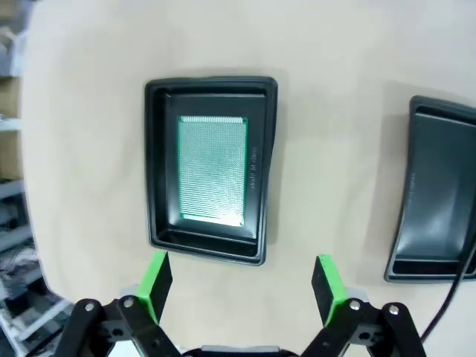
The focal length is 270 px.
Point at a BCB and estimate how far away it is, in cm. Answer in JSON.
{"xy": [212, 169], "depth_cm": 29.2}
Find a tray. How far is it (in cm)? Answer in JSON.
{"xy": [212, 82], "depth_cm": 24.6}
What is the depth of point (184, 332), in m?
0.363
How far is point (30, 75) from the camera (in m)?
0.339
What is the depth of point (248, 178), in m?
0.284
